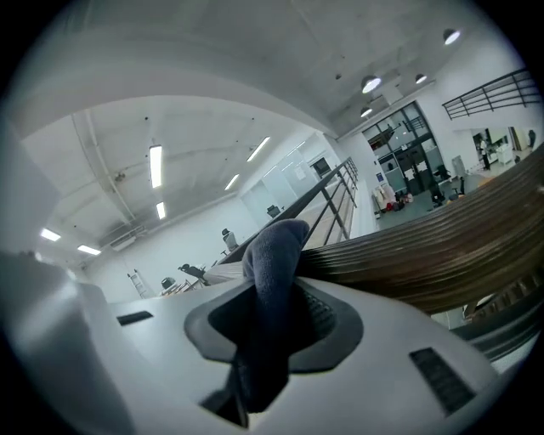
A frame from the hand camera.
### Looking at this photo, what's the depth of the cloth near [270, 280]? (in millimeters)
102 millimeters

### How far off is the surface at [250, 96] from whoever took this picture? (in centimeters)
111.7 centimeters

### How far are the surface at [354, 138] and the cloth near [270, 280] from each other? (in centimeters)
832.9 centimeters

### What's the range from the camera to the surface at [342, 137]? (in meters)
5.754 meters

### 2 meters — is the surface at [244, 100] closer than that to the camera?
yes

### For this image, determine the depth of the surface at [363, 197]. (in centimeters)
274.5 centimeters

